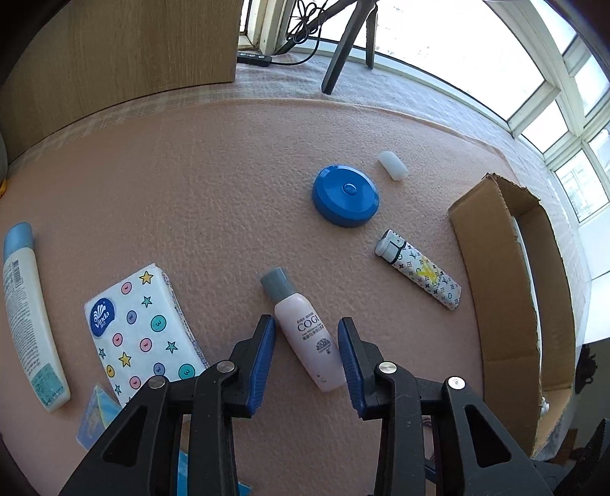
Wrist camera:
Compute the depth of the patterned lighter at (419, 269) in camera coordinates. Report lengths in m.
~0.155 meters.
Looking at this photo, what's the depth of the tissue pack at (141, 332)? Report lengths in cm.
~8.4 centimeters.
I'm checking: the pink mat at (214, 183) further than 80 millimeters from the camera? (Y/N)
Y.
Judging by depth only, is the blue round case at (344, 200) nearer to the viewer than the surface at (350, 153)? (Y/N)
Y.
